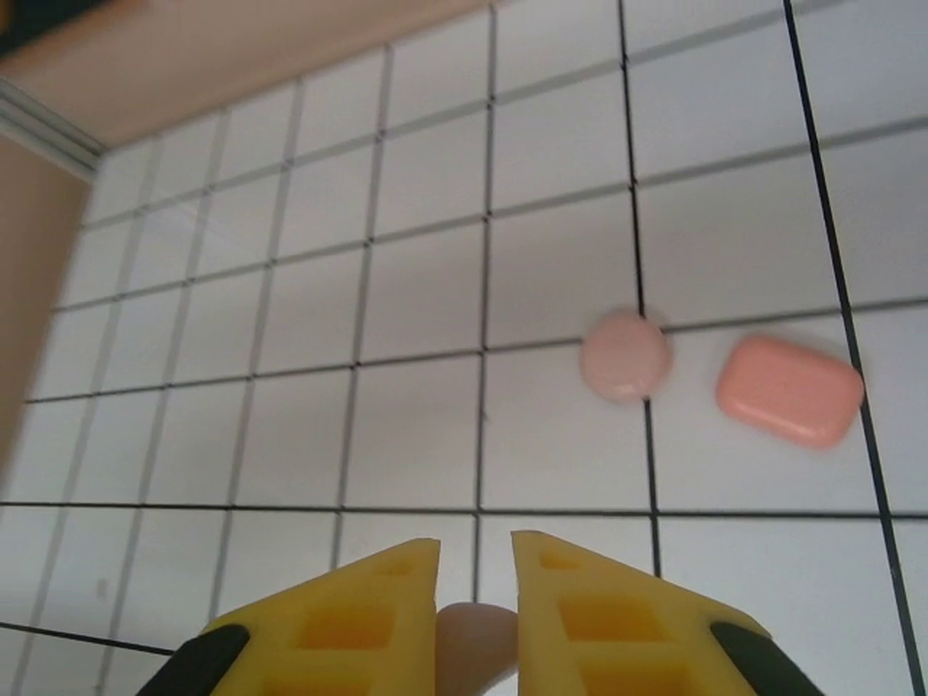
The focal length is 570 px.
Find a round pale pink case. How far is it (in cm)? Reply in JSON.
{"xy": [625, 354], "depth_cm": 30.8}
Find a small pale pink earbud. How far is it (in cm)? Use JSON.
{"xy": [474, 638], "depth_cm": 9.0}
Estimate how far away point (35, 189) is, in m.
0.665
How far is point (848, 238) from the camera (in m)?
0.296
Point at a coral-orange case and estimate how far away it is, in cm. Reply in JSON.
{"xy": [790, 389], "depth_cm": 26.7}
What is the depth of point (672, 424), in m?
0.306
